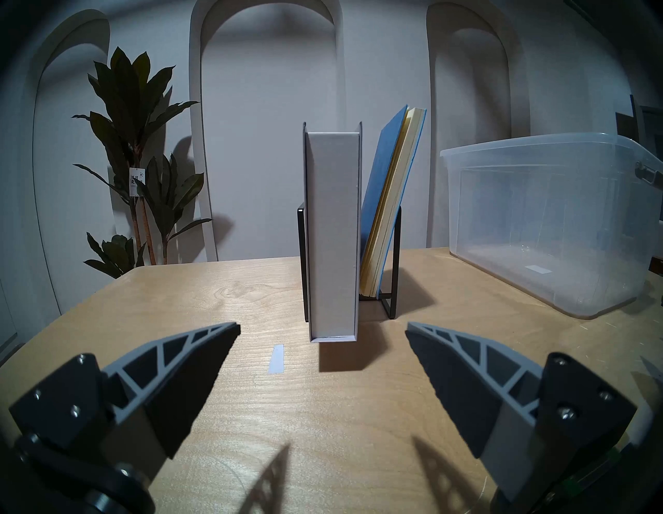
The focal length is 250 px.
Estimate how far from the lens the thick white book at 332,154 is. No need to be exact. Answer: 17 centimeters
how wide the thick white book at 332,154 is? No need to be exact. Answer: 4 centimeters
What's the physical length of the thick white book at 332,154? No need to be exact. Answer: 16 centimeters
